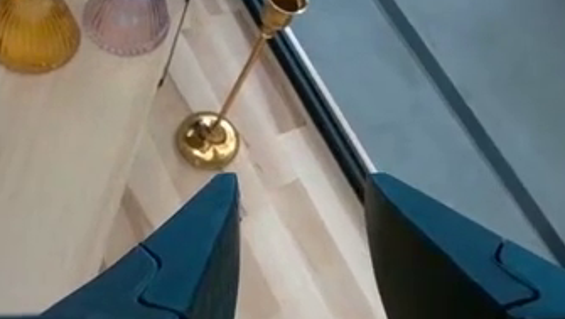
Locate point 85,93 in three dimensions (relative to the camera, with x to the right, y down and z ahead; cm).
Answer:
(-14.7, -4.9, 40.2)

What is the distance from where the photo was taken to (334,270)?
1.891 ft

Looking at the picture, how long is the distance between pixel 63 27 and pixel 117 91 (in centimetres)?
6.1

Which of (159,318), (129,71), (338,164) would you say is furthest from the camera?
(338,164)

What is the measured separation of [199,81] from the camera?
2.013 ft

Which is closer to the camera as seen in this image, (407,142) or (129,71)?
(129,71)

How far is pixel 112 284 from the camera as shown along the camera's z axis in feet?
0.212

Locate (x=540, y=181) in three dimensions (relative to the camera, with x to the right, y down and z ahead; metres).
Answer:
(0.890, 0.072, 1.939)

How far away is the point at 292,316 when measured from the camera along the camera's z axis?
0.542 m

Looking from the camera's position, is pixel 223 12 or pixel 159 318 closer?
pixel 159 318

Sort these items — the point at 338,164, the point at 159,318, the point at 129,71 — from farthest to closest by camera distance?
the point at 338,164 → the point at 129,71 → the point at 159,318

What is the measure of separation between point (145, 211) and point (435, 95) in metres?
1.588

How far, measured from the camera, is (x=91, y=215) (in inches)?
14.51

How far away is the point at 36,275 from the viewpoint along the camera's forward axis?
342 mm

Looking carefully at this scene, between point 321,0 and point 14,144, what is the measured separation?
1.712 meters

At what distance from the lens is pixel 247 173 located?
587 mm

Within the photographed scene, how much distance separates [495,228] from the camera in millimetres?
1790

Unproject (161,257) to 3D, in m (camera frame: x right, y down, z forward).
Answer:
(-0.016, 0.012, 0.071)

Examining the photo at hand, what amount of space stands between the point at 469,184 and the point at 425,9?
2.393ft

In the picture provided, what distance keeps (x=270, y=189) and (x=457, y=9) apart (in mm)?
1862

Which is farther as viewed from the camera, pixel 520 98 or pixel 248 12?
pixel 520 98

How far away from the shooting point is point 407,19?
206.5 cm

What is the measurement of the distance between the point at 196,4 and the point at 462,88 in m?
1.547
